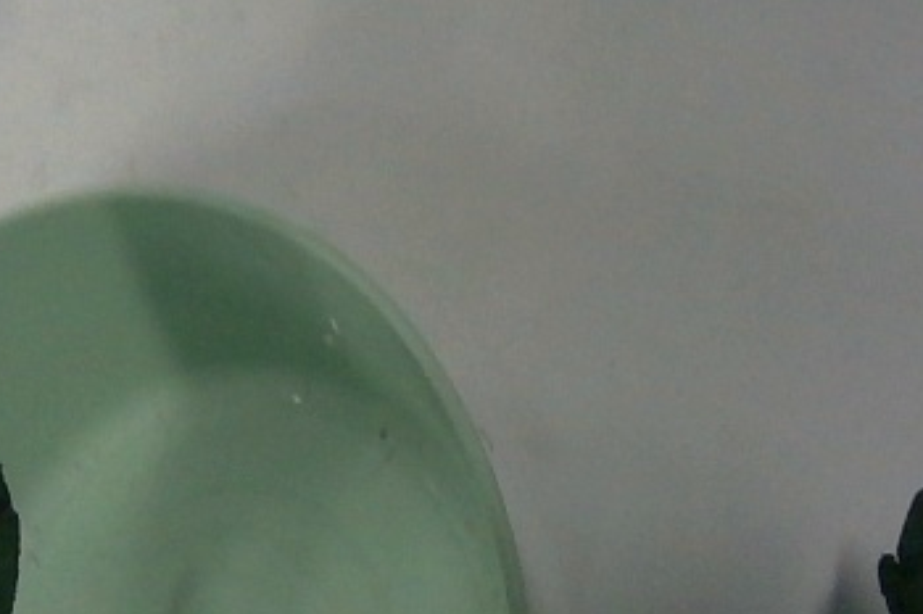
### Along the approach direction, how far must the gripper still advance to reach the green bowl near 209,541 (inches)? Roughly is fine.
2 inches.

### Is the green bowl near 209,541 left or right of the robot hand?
Left.

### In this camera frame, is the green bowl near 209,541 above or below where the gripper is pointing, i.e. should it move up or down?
Down.

